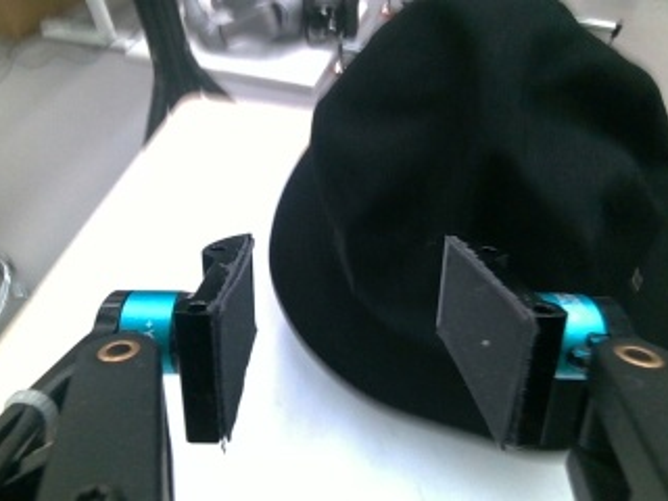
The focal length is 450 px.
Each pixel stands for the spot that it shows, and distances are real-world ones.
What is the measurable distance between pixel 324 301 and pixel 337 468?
12.0cm

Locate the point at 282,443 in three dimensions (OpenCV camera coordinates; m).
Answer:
(-0.038, 0.140, 0.327)

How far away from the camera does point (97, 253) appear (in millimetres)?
437

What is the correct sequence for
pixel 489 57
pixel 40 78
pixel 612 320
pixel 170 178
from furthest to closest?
1. pixel 40 78
2. pixel 170 178
3. pixel 489 57
4. pixel 612 320

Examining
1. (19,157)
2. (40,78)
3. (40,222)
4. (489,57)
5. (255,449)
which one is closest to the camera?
(489,57)

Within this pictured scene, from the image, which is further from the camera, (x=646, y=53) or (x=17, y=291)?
(x=646, y=53)

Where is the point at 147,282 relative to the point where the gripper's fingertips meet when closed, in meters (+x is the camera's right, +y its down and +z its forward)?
(-0.177, 0.023, 0.299)

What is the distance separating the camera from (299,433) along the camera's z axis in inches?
13.07

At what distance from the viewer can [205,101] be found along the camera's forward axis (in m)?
0.600

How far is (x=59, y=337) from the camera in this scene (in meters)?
0.384

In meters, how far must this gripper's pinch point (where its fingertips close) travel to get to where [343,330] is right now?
0.189

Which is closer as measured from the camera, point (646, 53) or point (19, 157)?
point (19, 157)

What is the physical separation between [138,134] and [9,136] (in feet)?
1.591

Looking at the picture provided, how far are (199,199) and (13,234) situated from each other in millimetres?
1119

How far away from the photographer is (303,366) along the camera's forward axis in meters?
0.364

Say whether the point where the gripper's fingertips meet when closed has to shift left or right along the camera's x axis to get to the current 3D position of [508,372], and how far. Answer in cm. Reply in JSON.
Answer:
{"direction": "right", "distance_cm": 2.8}

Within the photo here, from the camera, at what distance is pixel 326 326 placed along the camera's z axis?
30.2 cm

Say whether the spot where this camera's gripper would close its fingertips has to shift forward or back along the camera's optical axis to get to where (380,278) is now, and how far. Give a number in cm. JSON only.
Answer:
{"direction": "forward", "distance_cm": 13.7}

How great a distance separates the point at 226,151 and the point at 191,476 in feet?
1.164

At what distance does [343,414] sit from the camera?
0.341 meters

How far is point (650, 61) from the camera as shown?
6.130 ft

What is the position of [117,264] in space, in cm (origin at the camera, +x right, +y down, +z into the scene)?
(-21.1, 1.3, 42.8)

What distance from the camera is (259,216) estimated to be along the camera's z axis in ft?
1.528

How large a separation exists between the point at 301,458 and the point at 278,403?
43 mm

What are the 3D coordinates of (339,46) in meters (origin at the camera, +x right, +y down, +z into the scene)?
(0.018, -0.814, 1.810)

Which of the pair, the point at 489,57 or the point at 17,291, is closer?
the point at 489,57

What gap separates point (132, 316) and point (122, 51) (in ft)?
7.311
